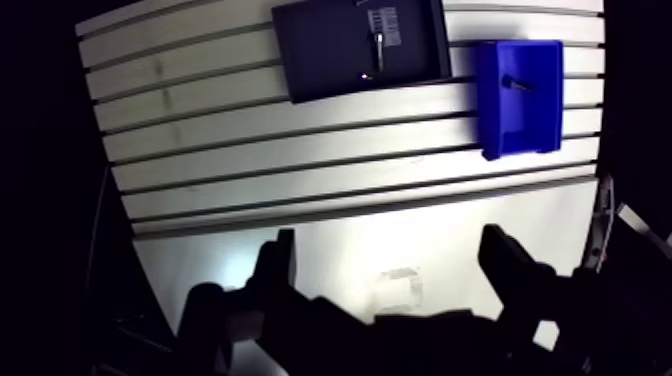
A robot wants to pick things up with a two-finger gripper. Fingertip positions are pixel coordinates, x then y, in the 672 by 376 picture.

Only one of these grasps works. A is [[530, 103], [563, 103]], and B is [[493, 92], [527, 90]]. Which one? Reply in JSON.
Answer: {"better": "A", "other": "too_narrow"}

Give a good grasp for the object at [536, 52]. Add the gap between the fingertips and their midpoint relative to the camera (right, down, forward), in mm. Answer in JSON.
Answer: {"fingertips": [[508, 63], [509, 100]], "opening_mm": 54, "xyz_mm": [267, -156, 482]}

